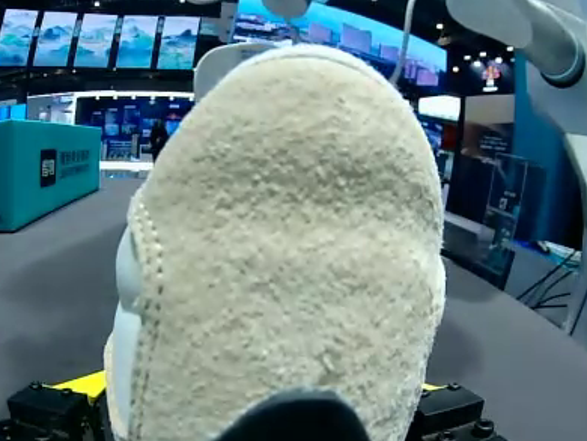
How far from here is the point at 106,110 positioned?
14.625ft

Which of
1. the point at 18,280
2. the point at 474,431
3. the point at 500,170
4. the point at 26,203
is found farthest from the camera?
the point at 500,170

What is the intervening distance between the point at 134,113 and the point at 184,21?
1843mm

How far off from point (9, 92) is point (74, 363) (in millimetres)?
6731

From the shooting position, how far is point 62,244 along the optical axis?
27.2 centimetres

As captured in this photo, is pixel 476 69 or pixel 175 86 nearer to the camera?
pixel 476 69

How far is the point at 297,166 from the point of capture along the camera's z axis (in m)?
0.06

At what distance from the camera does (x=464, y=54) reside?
12.126 ft

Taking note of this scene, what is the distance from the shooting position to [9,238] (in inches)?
10.11

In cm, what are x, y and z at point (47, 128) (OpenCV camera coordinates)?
(-33.7, -14.3, 33.7)

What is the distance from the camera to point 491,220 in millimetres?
2193

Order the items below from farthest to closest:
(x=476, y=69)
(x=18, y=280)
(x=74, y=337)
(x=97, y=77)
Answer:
(x=97, y=77) → (x=476, y=69) → (x=18, y=280) → (x=74, y=337)

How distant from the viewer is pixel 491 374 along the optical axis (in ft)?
0.54

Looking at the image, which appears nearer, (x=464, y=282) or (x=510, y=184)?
(x=464, y=282)

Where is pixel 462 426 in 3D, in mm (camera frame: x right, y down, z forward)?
(47, 52, 62)

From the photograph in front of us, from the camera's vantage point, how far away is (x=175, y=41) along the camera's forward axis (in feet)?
14.90

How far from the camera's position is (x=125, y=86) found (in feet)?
14.77

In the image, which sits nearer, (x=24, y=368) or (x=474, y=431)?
(x=474, y=431)

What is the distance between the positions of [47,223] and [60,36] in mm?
6132

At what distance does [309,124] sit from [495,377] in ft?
0.68

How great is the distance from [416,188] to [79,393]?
0.09 meters

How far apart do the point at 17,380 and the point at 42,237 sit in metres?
0.25

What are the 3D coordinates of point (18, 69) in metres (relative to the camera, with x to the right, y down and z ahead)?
(-4.844, -3.029, 3.710)
